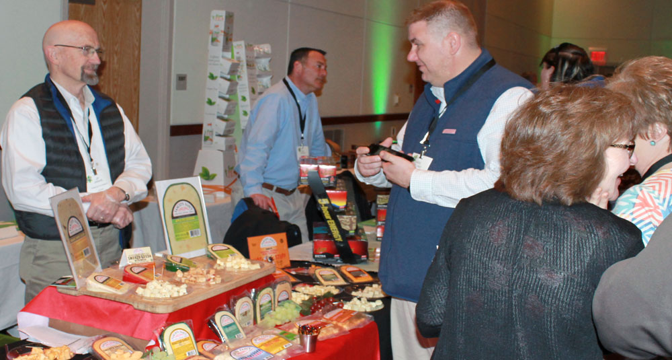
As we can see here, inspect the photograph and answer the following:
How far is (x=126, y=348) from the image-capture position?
5.34ft

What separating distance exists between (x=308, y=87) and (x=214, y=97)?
3.25 feet

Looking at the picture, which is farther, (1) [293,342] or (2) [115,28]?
(2) [115,28]

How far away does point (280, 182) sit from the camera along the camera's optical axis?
13.0ft

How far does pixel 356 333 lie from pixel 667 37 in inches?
525

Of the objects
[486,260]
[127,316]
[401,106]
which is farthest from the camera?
[401,106]

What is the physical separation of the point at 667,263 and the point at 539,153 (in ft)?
1.19

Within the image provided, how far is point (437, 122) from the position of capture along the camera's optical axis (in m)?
2.02

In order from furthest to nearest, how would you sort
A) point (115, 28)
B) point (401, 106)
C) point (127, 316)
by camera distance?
point (401, 106), point (115, 28), point (127, 316)

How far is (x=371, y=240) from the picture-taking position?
3.31m

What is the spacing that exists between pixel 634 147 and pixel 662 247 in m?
0.51

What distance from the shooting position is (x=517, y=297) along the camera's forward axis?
118 centimetres

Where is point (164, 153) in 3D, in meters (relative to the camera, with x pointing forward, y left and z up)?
(4.64, 1.41, 0.22)

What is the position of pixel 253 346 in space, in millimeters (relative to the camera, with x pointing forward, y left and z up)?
(1681, 245, -496)

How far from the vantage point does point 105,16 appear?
4.35 meters

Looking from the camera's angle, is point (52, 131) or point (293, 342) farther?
point (52, 131)

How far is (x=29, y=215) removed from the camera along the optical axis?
7.90 feet

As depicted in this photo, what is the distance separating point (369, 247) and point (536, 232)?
1.96 metres

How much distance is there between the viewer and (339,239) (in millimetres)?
2781

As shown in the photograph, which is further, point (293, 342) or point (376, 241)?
point (376, 241)

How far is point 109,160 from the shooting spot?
8.53 feet

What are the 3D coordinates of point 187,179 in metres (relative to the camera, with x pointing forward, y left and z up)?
(2.09, 0.55, 0.00)

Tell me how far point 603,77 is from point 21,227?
7.84 ft
